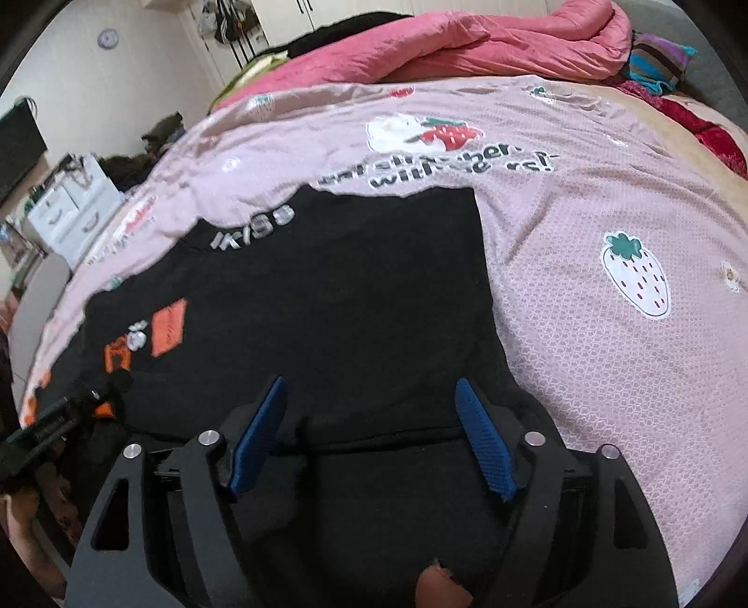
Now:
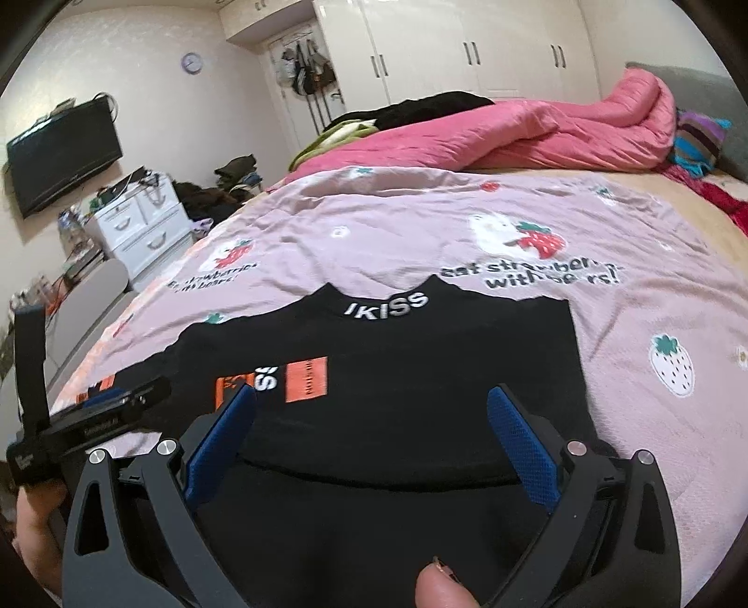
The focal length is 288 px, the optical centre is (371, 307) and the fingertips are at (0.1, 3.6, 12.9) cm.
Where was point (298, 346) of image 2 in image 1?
[169, 293]
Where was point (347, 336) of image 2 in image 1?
[211, 272]
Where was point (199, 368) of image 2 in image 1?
[95, 340]
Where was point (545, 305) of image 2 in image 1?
[440, 197]
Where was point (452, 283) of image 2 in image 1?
[324, 190]
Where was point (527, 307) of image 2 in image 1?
[412, 201]
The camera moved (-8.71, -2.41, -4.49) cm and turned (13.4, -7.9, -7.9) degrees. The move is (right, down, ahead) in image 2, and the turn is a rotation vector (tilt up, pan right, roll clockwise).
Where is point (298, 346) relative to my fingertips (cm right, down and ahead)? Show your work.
In image 1: (169, 293)
Lens distortion: too large to triangulate
Estimated depth ≈ 29.4 cm
Right of the camera ≈ -7.7 cm
Down from the camera ≈ 4.1 cm
Offset = (right, down, depth) − fingertips = (-7.7, 4.1, 29.4) − (0.1, 3.6, 12.9) = (-7.8, 0.5, 16.5) cm
Between the fingers? no
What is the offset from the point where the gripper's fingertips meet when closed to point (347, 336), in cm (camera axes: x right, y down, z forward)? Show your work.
In image 1: (211, 272)
Lens distortion: too large to triangulate
Estimated depth ≈ 29.2 cm
Right of the camera = (x − centre x) × depth / focal length = (347 − 371) × 29.2 / 288 = -2.4 cm
Down from the camera = (y − centre y) × depth / focal length = (336 − 307) × 29.2 / 288 = 2.9 cm
Offset = (right, down, depth) − fingertips = (-2.4, 2.9, 29.2) − (0.1, 3.6, 12.9) = (-2.5, -0.7, 16.3) cm
Between the fingers? no
